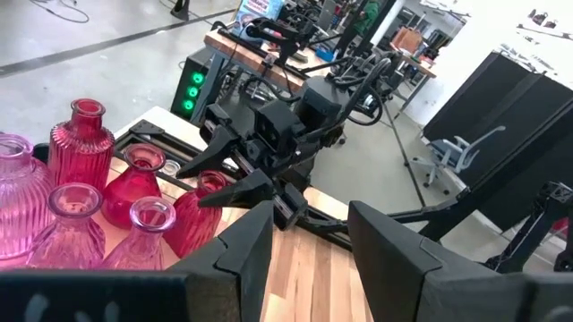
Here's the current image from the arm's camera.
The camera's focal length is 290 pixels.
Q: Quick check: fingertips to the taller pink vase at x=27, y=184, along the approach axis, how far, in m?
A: roughly 0.122 m
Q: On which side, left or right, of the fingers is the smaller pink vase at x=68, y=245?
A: left
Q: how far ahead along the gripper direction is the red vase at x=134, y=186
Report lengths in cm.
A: roughly 21.0 cm
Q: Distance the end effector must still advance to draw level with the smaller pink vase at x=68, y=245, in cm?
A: roughly 11.1 cm
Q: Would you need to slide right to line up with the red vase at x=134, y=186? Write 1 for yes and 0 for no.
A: 0
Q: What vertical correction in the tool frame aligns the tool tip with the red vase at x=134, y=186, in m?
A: down 0.085 m
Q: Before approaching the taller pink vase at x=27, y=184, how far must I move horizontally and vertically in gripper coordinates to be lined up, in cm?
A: left 22.9 cm and down 4.3 cm
